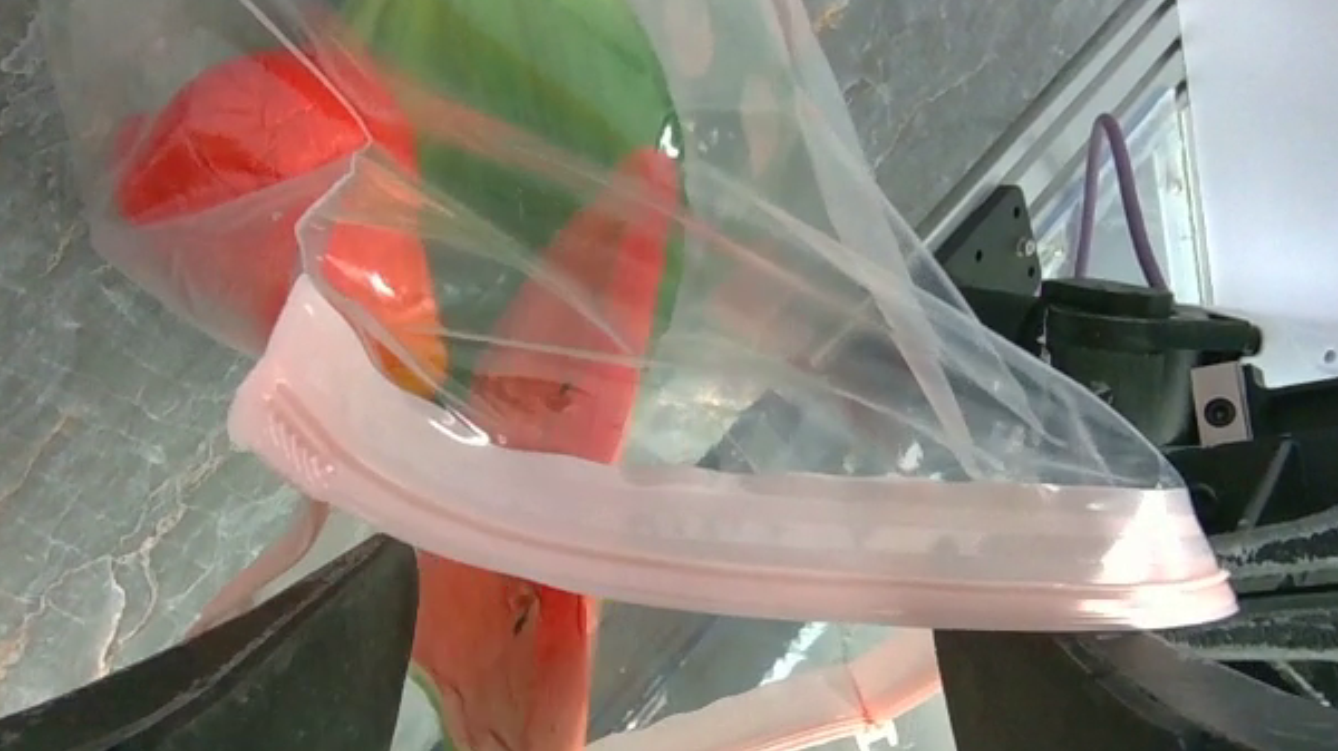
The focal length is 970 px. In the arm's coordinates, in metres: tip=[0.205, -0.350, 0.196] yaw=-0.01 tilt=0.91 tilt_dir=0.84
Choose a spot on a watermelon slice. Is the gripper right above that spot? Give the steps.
Watermelon slice: at (500, 649)
Going straight down, the gripper lands at: (269, 380)
Error right in the picture ≈ -0.023 m (as if seen from straight overhead; perspective puts the point's pixel right of the landing spot)
Error up in the picture ≈ -0.014 m
Picture right, in the arm's axes = (cos(yaw), sin(yaw)) = (cos(-0.01), sin(-0.01)) = (1.000, -0.010)
Picture up, in the arm's axes = (-sin(yaw), cos(yaw)) = (0.010, 1.000)
Move = error right × picture right + error up × picture up = -0.023 × (1.000, -0.010) + (-0.014) × (0.010, 1.000) = (-0.023, -0.014) m
Goal = tip + move = (0.205, -0.350) + (-0.023, -0.014) = (0.182, -0.364) m
Distance to move = √((-0.023)² + (-0.014)²) = 0.027 m
Lined up (within 0.02 m)? 0.027 ≥ 0.02, so no
